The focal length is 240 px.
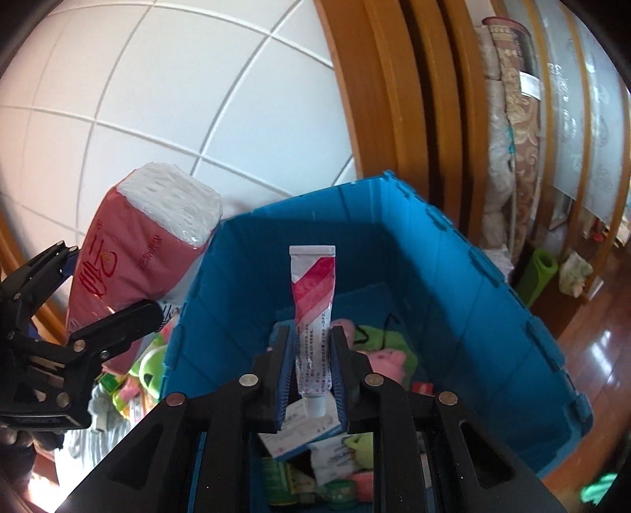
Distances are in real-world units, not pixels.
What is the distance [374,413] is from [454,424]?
2.6cm

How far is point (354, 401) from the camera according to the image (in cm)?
6.9

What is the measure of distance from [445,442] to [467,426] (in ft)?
0.033

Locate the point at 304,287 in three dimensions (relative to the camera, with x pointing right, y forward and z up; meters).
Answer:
(-0.004, 0.116, -0.010)

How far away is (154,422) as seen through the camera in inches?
1.98

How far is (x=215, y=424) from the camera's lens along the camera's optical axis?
55mm

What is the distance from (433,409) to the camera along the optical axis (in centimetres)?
6.2

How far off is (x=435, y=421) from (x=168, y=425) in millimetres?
80

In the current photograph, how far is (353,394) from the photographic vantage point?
7.1 centimetres

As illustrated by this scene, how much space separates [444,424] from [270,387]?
58mm

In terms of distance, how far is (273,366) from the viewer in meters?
0.085

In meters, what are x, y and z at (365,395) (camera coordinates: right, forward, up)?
(0.017, 0.072, -0.043)

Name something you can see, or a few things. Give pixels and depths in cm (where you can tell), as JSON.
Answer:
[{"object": "blue crate", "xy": [453, 276]}, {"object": "small boxes", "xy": [299, 429], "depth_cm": 28.2}, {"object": "upright pink-striped tube", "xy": [314, 311], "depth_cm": 11.6}]

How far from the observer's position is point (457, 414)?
0.178 ft

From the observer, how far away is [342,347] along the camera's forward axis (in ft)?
0.324
